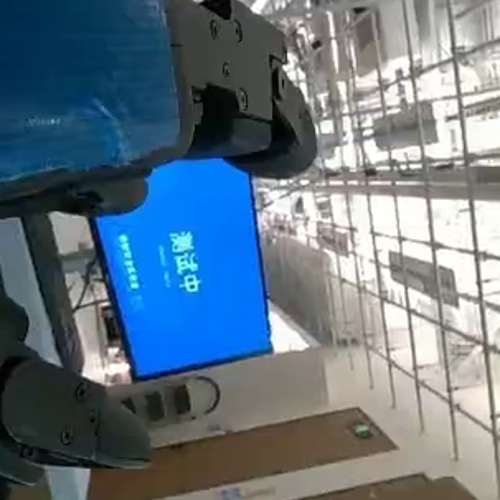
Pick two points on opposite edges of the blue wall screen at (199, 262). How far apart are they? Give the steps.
Real size ≈ 30.7 cm
Opposite edges: (107, 283), (259, 250)
Size in the image = sqrt((259 - 107)^2 + (283 - 250)^2) = 156 px
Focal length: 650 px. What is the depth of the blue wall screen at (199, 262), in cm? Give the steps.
Distance from the camera = focal length * real size / size in the image = 650 * 30.7 / 156 = 127.9 cm
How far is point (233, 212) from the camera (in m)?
1.263
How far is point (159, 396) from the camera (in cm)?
423.0
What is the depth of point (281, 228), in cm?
559.2
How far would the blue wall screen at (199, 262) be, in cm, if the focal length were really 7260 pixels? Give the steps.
Distance from the camera = focal length * real size / size in the image = 7260 * 30.7 / 156 = 1428.7 cm
